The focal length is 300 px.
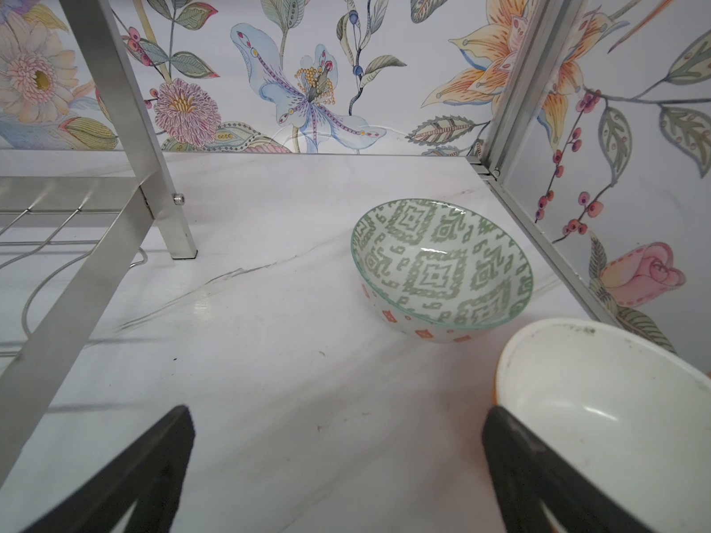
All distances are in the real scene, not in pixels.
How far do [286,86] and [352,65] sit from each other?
0.317 feet

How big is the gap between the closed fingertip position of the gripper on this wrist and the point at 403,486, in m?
0.096

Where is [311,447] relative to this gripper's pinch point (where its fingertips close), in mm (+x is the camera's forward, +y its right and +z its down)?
(74, -20, 48)

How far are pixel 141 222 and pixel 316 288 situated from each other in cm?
13.9

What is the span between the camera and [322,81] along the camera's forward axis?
41.4 cm

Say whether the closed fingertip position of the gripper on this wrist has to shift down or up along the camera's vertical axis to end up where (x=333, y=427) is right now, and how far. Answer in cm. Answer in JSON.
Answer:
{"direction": "down", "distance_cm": 4.1}

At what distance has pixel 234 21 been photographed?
35.7 centimetres

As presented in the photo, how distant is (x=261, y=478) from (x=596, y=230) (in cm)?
40.0

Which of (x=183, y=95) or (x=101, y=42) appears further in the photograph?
(x=183, y=95)

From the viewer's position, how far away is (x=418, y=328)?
179mm

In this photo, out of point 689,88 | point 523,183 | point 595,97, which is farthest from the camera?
point 523,183

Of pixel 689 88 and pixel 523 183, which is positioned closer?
pixel 689 88

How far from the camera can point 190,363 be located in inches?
7.64

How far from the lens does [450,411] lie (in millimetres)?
193

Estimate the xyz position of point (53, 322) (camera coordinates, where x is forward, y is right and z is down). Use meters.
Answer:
(0.135, -0.146, 0.025)

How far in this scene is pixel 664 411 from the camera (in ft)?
0.574

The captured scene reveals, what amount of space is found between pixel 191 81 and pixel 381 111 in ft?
0.889

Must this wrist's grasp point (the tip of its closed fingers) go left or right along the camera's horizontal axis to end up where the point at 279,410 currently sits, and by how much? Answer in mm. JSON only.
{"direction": "left", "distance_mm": 41}

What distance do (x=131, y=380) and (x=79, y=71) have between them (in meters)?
0.418

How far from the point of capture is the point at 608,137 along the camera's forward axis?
1.107ft

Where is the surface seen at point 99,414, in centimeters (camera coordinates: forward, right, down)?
(16.8, -15.0, 8.1)

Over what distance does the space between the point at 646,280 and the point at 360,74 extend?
39.5 centimetres

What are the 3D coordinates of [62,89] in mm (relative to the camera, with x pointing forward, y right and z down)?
(368, -396, -223)

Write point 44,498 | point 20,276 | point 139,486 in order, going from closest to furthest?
point 139,486 < point 44,498 < point 20,276

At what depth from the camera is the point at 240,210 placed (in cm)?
31.2

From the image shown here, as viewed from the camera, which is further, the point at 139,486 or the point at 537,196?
the point at 537,196

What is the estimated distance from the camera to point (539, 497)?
0.254ft
